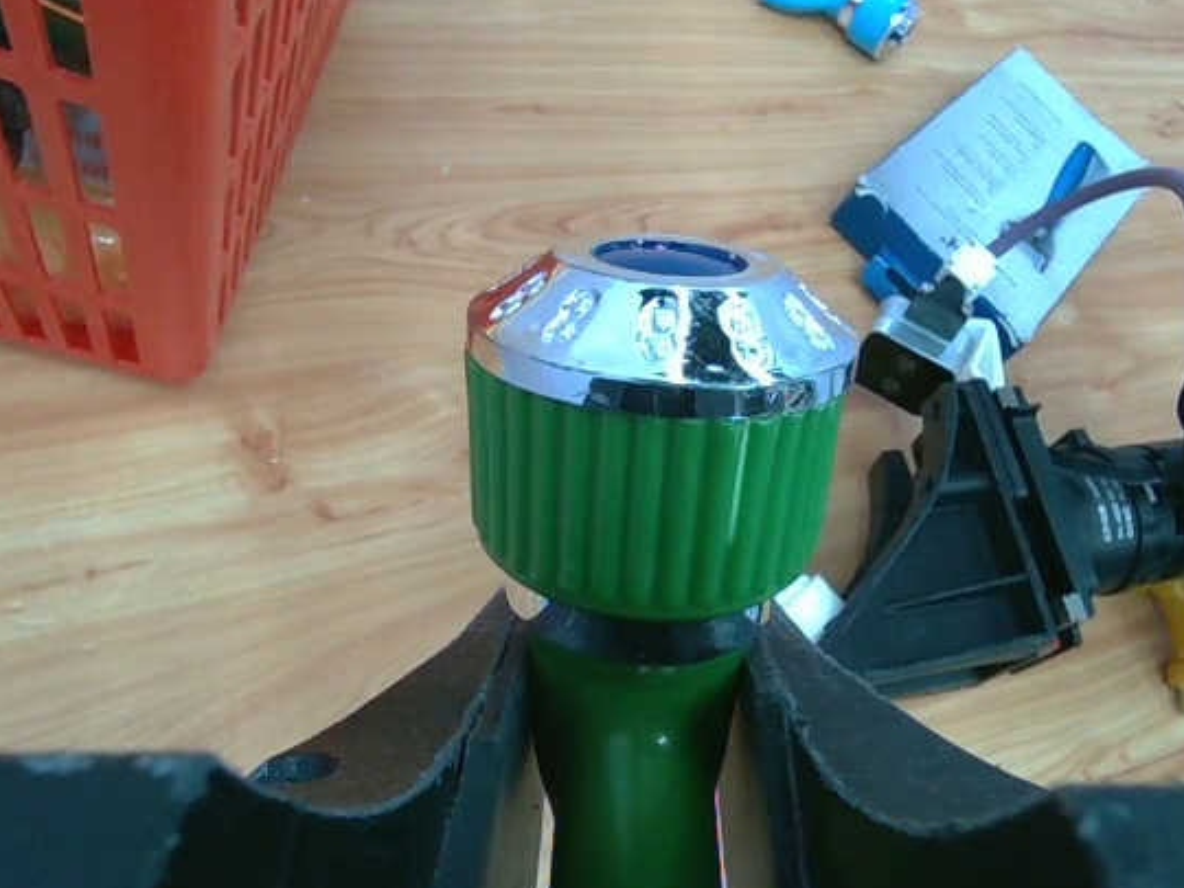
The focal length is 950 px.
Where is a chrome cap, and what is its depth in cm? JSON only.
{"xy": [656, 323], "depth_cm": 7.9}
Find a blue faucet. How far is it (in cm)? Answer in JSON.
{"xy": [869, 3], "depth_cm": 53.2}
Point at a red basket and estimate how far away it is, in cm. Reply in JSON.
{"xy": [55, 235], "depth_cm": 25.5}
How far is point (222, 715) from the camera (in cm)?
30.5
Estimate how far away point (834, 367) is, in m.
0.085
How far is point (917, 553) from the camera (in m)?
0.332
